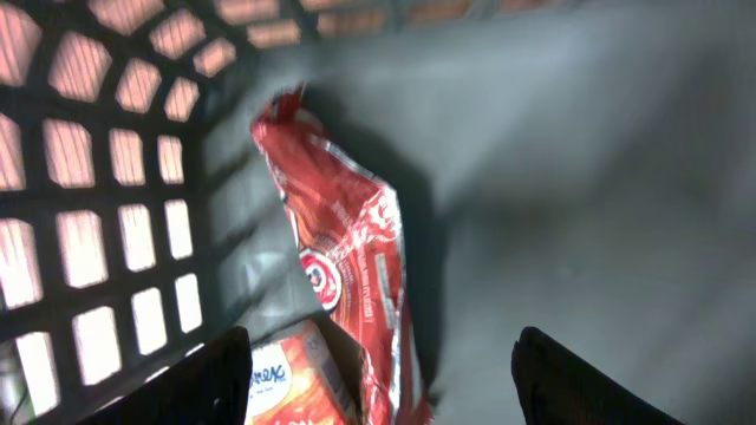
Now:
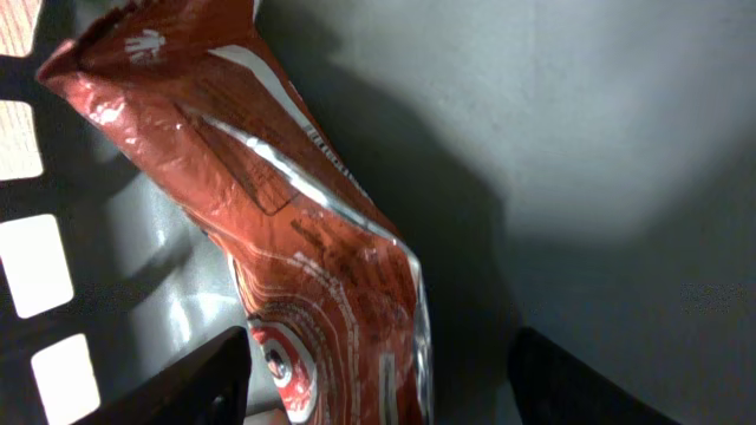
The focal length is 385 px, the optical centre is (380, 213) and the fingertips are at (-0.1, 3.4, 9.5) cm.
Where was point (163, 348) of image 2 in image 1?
[234, 293]
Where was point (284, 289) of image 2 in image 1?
[326, 227]
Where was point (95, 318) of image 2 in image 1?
[199, 267]
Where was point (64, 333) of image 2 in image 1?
[187, 271]
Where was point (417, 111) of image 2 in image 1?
[383, 140]
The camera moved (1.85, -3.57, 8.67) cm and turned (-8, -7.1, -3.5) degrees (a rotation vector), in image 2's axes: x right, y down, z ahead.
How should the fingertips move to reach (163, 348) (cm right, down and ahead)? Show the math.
Match in image 1: (234, 293)
Lens distortion: small
Corrected for the turn = (234, 293) rotated by (8, 7.1, 3.5) degrees = (286, 229)
Shift in x = 286 - 163 = 123 px
Pixels from centre = 286 - 380 = -94 px
Depth = (focal length · move right - pixels from centre · move ahead) / shift = (385 · 1.85 - (-94) · 8.67) / 123 = (712.25 - (-814.98)) / 123 = 1527.23 / 123 = 12.4 cm
Right of the camera = (x - centre x) · depth / focal length = (163 - 380) · 12.4 / 385 = -7.0 cm
Down from the camera = (y - centre y) · depth / focal length = (348 - 213) · 12.4 / 385 = 4.3 cm
From the fingertips = (right, down, depth) - fingertips = (-7.0, 4.3, 12.4) - (-0.1, 3.4, 9.5) = (-6.9, 0.9, 2.9) cm
Between the fingers? no
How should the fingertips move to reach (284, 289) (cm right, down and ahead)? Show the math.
Match in image 1: (326, 227)
Lens distortion: small
Corrected for the turn = (326, 227) rotated by (8, 7.1, 3.5) degrees = (375, 171)
Shift in y = 171 - 289 = -118 px
Pixels from centre = 171 - 213 = -42 px
Depth = (focal length · move down - pixels from centre · move ahead) / shift = (385 · (-3.57) - (-42) · 8.67) / (-118) = (-1374.45 - (-364.14)) / (-118) = -1010.31 / (-118) = 8.6 cm
Right of the camera = (x - centre x) · depth / focal length = (284 - 380) · 8.6 / 385 = -2.1 cm
Down from the camera = (y - centre y) · depth / focal length = (289 - 213) · 8.6 / 385 = 1.7 cm
From the fingertips = (right, down, depth) - fingertips = (-2.1, 1.7, 8.6) - (-0.1, 3.4, 9.5) = (-2.0, -1.7, -0.9) cm
Between the fingers? no
